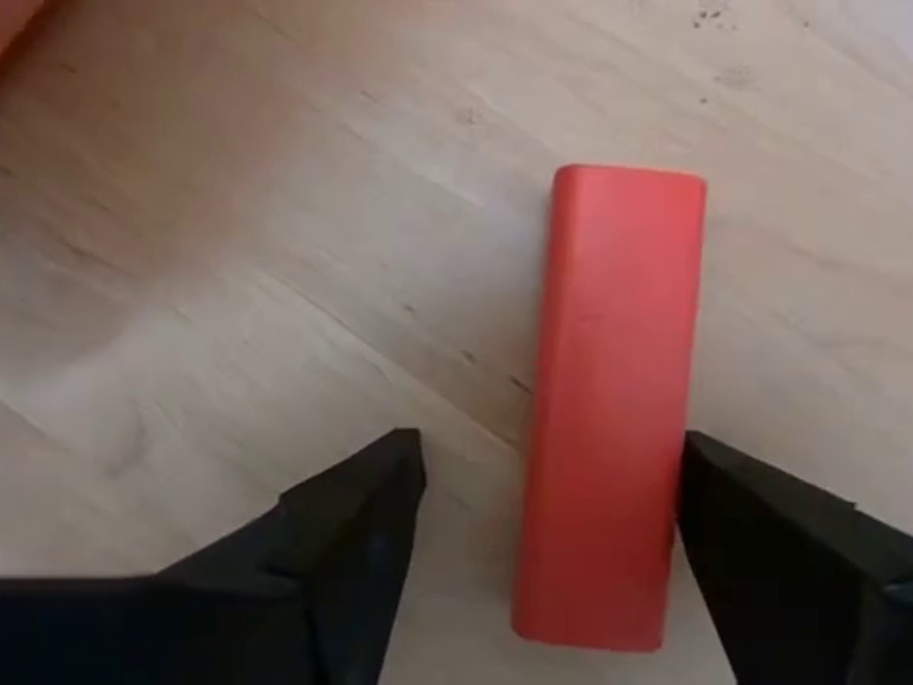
In the plane perpendicular to the gripper's axis, the tool must move to align with the red block at (x=613, y=400) by 0.3 in right and 0.6 in up.
The red block at (x=613, y=400) has a depth from the camera of 3.7 in.
